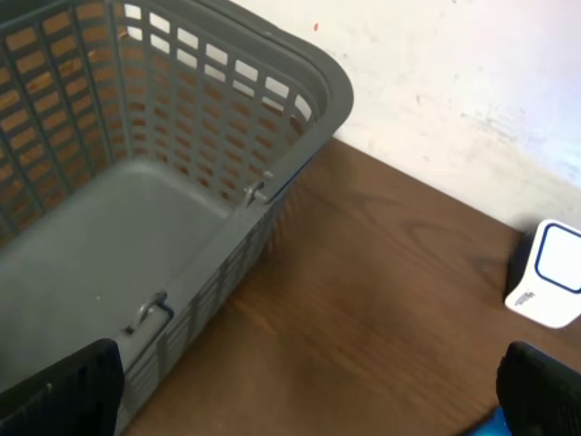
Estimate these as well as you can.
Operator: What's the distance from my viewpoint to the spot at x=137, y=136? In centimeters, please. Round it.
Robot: 56 centimeters
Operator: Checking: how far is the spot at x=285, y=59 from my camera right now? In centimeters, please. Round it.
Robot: 38 centimeters
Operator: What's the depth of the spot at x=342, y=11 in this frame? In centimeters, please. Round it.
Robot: 57 centimeters
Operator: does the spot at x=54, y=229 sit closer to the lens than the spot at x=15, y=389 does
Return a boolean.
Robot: False
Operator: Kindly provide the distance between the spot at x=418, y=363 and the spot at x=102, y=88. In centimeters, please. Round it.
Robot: 49 centimeters
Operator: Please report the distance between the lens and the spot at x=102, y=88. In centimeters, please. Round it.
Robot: 48 centimeters
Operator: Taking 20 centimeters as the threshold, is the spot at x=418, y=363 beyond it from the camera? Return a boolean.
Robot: True
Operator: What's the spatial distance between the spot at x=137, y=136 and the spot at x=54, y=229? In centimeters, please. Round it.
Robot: 15 centimeters
